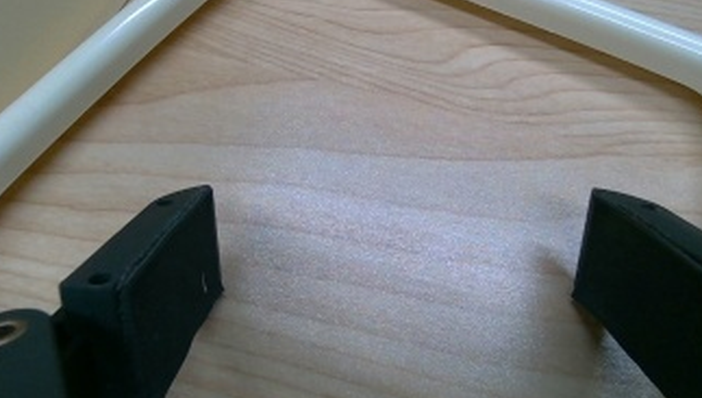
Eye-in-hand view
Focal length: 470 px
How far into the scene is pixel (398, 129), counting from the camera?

Estimated at 4.8 in.

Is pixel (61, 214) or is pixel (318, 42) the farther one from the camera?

It would be pixel (318, 42).

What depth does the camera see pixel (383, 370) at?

3.7 in, roughly.

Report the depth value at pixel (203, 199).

The depth is 3.2 in.

